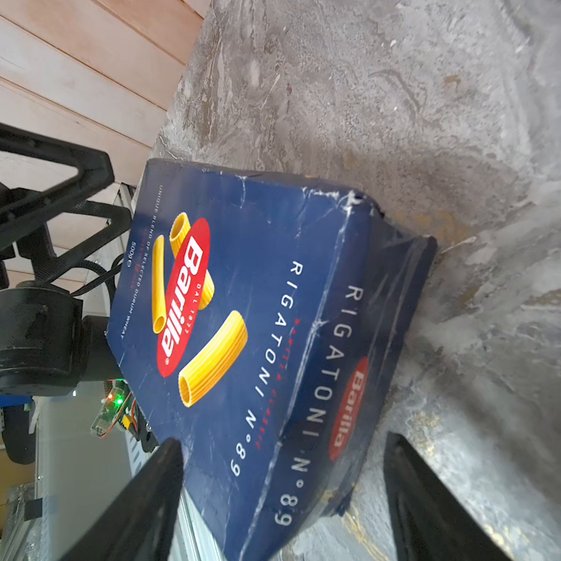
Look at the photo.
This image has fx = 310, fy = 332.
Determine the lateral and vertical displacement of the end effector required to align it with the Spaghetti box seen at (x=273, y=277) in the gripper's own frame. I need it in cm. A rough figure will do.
Slide 0cm to the left and 3cm up.
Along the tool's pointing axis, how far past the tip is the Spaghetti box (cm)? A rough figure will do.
5cm.
